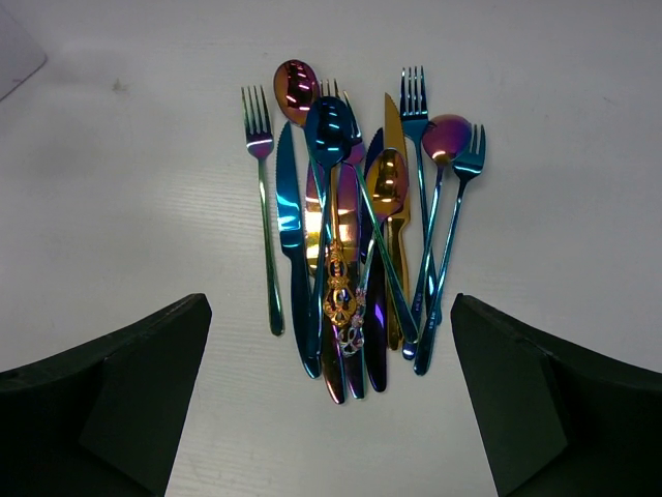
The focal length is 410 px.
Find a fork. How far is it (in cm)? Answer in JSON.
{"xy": [259, 128], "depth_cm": 35.6}
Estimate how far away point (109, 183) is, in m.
0.360
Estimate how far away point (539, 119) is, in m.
0.339
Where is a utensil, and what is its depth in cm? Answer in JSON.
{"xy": [468, 166], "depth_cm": 32.1}
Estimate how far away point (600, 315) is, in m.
0.307
